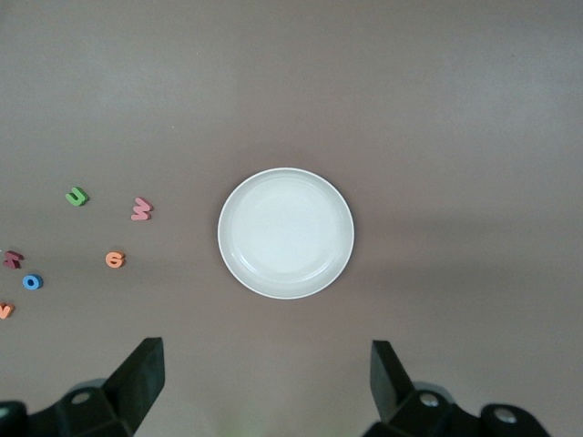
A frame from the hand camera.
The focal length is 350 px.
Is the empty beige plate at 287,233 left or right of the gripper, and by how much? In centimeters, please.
0.5 cm right.
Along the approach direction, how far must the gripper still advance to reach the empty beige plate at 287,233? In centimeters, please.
37.1 cm.
